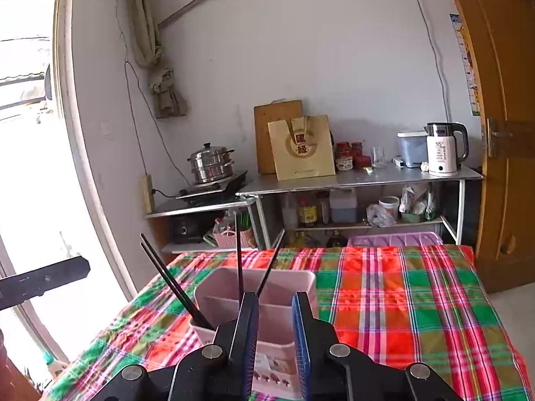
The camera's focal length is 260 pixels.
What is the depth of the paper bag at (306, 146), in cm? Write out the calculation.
True size ≈ 30.6 cm
Edges: (272, 152), (331, 143)
Size in pixels = √((331 − 272)² + (152 − 143)²) = 60 px
Distance from the camera = focal length × true size ÷ size in pixels = 260 × 30.6 ÷ 60 = 132.6 cm
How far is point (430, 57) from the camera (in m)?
1.064
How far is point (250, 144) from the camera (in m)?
1.628
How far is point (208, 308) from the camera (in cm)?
33.4
